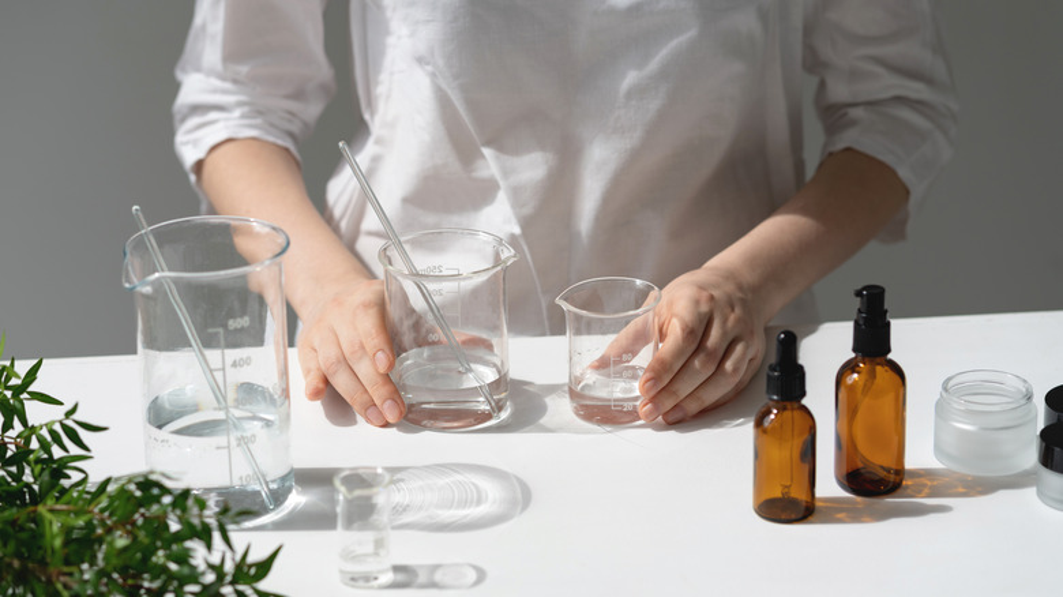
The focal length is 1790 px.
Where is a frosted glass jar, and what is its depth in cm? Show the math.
Location: (986, 423)
Opposite edges: (973, 371), (996, 475)
Apparent size = sqrt((996 - 973)^2 + (475 - 371)^2) = 107 px
True size ≈ 5.6 cm
Depth = focal length * true size / apparent size = 1790 * 5.6 / 107 = 93.7 cm
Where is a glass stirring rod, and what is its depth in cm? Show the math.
Location: (421, 285)
Opposite edges: (340, 143), (498, 416)
Apparent size = sqrt((498 - 340)^2 + (416 - 143)^2) = 315 px
True size ≈ 17.8 cm
Depth = focal length * true size / apparent size = 1790 * 17.8 / 315 = 101.1 cm
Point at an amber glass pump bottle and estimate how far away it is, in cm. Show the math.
Location: (870, 405)
Opposite edges: (867, 495), (872, 285)
Apparent size = sqrt((872 - 867)^2 + (495 - 285)^2) = 210 px
True size ≈ 11.0 cm
Depth = focal length * true size / apparent size = 1790 * 11.0 / 210 = 93.8 cm
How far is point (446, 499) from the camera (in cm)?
94.2
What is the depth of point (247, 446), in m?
0.90
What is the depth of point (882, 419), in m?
0.93
